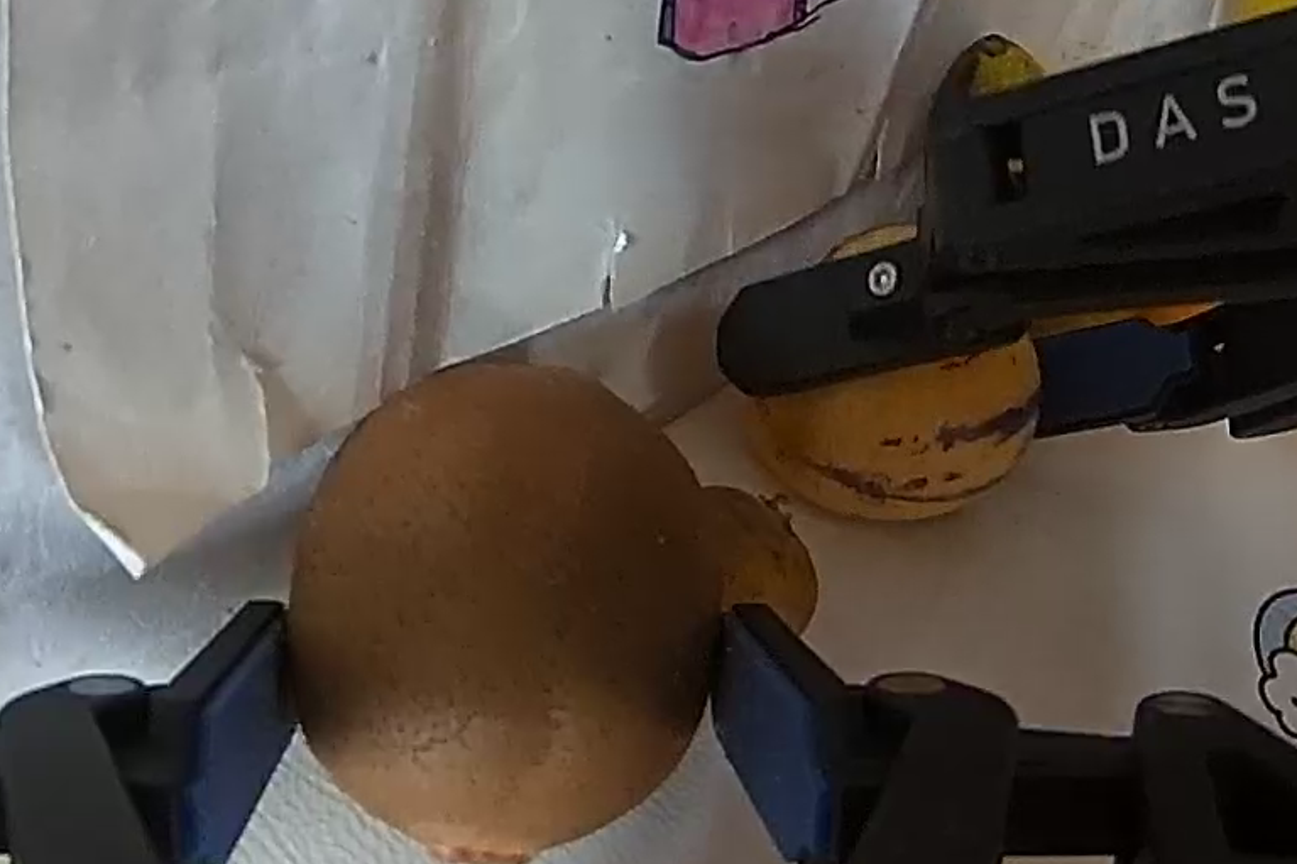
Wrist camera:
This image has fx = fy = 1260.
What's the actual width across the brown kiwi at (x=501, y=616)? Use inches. 2.1 in
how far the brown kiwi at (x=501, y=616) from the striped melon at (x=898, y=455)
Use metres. 0.096 m
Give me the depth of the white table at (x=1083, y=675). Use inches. 7.7 in
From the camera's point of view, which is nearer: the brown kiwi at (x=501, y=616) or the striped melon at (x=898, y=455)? the brown kiwi
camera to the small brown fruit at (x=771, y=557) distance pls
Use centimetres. 17.5 cm
